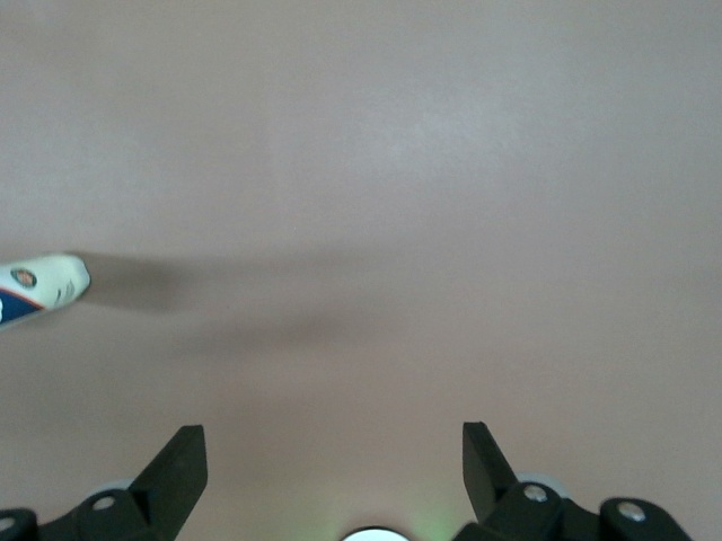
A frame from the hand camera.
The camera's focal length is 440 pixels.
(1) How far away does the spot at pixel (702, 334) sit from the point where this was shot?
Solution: 63.2 cm.
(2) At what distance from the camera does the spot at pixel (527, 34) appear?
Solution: 55.9 cm.
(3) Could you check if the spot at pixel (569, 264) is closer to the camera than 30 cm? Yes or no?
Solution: No.
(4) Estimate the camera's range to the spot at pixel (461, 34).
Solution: 56.0 cm.
